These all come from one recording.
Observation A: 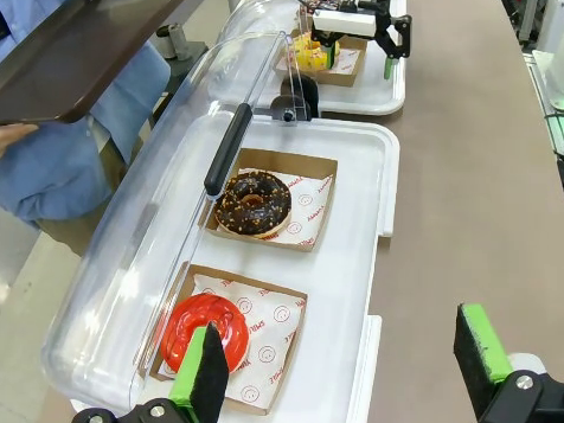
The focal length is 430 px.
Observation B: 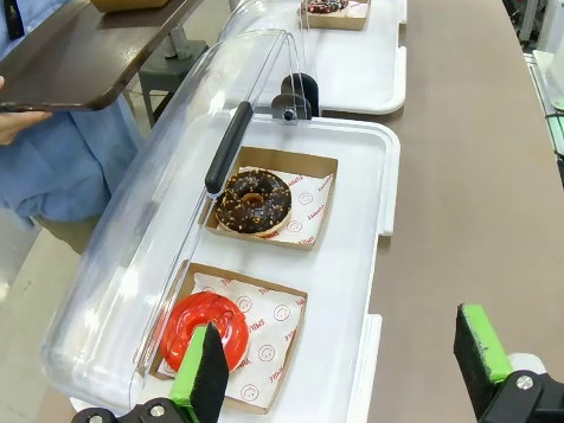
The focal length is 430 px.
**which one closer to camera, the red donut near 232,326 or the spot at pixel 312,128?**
red donut near 232,326

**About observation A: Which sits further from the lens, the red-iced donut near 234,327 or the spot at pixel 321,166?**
spot at pixel 321,166

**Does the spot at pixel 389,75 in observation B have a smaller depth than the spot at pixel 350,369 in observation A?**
No.

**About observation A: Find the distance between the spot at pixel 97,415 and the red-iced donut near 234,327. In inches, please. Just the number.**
13.3

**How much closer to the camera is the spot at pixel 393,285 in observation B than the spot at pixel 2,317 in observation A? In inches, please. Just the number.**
37.5

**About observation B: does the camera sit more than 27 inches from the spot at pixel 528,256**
No.

